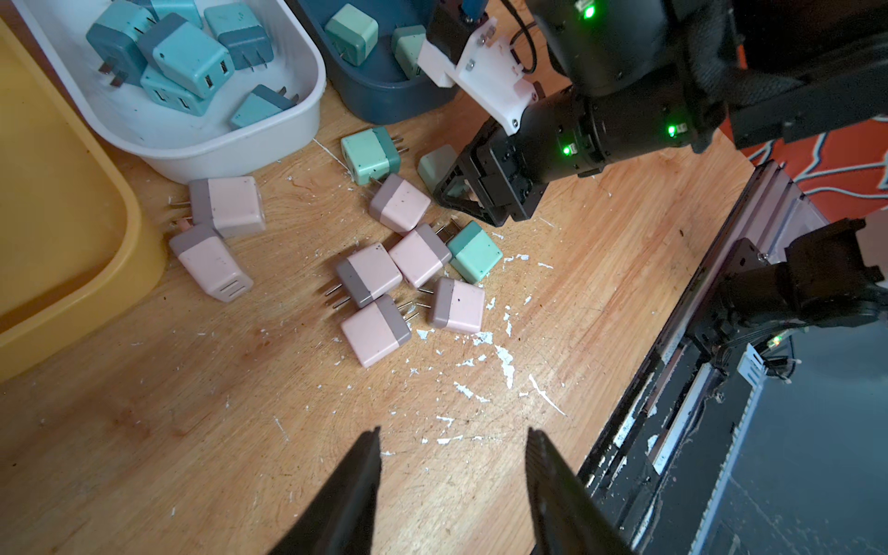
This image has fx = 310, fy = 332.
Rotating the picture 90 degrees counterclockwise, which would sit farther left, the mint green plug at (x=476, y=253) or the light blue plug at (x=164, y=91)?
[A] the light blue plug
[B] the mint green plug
A
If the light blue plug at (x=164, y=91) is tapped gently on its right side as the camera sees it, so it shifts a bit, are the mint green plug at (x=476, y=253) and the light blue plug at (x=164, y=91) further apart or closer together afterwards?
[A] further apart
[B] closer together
A
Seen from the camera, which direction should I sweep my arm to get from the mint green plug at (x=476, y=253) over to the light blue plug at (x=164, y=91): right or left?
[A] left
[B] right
A
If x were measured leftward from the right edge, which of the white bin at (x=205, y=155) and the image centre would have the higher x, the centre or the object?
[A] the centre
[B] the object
B
